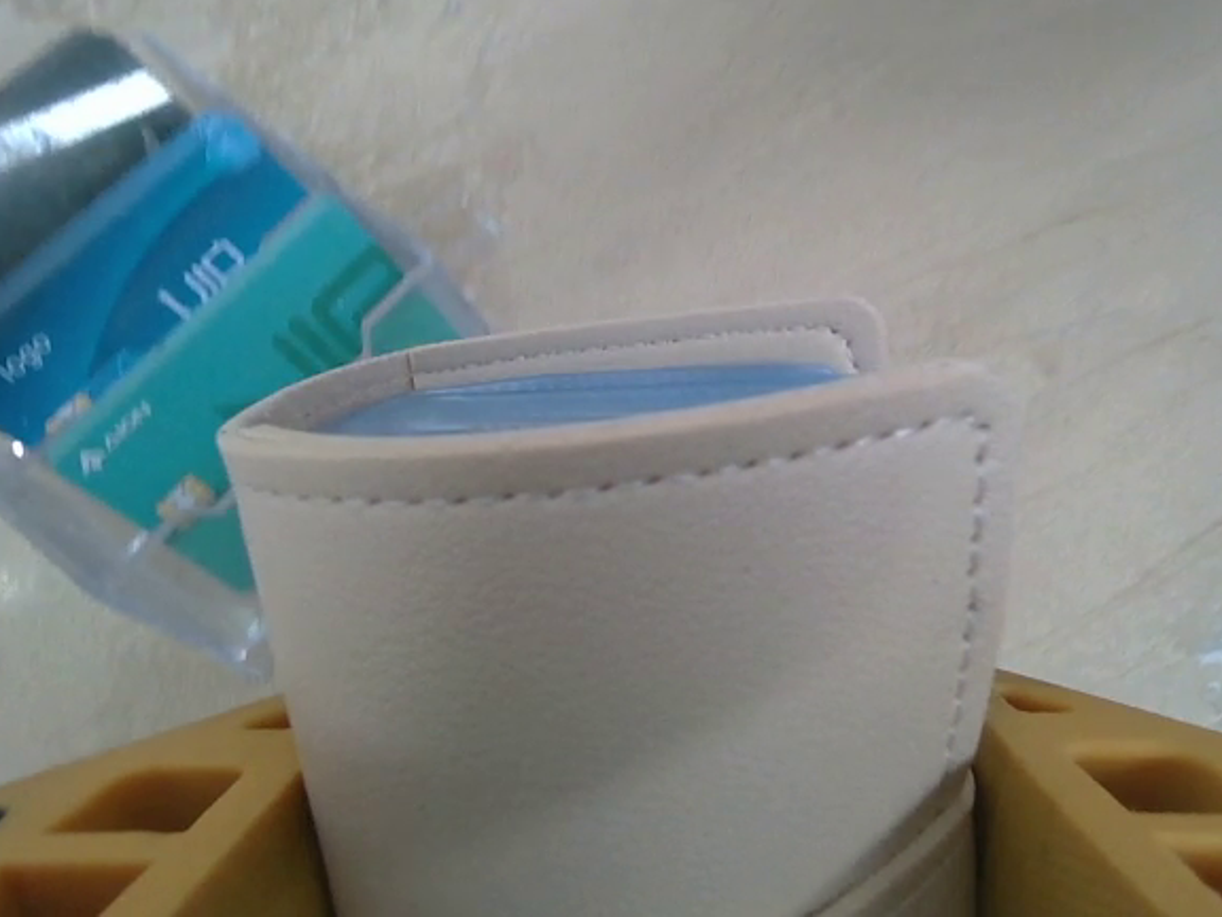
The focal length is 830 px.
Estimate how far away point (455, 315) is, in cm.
21.8
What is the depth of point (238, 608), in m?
0.20
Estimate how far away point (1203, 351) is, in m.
0.22
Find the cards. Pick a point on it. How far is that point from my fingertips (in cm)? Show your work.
Where the fingertips would meet: pixel (649, 704), depth ≈ 9.4 cm
Cards: pixel (185, 408), depth ≈ 18.8 cm
Forward = object depth - fingertip depth = 18.8 - 9.4 = 9.4 cm
Right of the fingertips ≈ -10.5 cm
Down from the fingertips ≈ -3.3 cm
Total distance = √(forward² + right² + down²) = √(9.4² + (-10.5)² + (-3.3)²) = 14.5 cm
